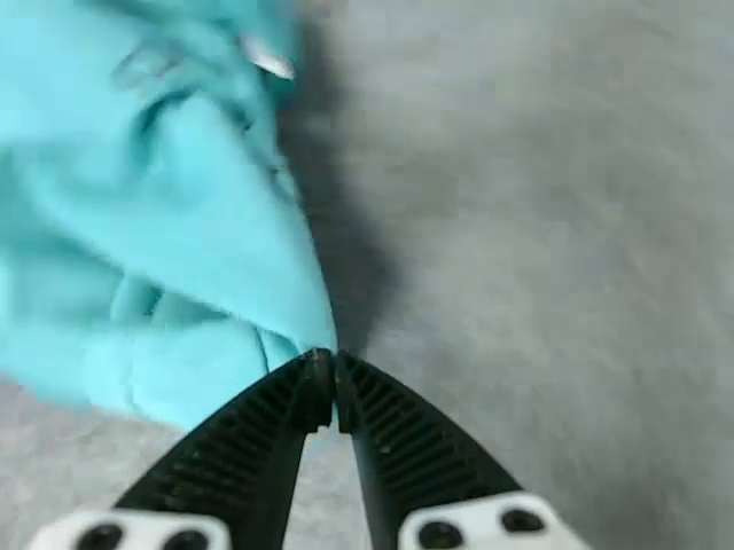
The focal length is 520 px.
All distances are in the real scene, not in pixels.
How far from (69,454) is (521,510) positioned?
246 millimetres

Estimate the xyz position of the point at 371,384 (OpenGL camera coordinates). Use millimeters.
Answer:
(4, -26, -117)

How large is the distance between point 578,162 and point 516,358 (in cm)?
8.9

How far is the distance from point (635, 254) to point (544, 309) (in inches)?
1.76

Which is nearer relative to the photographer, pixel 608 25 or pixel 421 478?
pixel 421 478

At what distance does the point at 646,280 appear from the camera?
22.7 centimetres

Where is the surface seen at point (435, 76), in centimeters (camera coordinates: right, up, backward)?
(3.4, 8.3, -22.3)

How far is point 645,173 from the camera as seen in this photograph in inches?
8.74

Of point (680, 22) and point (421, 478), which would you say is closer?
point (421, 478)

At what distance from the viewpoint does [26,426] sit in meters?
0.254

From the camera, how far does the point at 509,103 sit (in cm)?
22.3

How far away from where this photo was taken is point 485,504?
3.07 inches

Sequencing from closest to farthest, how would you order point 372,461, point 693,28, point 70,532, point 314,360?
point 70,532
point 372,461
point 314,360
point 693,28

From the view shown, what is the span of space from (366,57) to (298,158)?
52 millimetres

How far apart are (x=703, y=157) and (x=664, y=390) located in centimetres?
10.1

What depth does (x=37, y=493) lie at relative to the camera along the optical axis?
0.257 m

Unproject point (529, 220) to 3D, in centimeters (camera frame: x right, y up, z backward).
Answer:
(7.6, 2.2, -22.8)

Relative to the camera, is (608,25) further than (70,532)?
Yes

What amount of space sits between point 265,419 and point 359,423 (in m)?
0.019

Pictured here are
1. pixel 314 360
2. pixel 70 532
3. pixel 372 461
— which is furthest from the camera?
pixel 314 360

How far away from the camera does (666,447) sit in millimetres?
233

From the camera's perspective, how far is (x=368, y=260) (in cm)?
23.4

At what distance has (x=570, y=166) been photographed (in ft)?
0.735
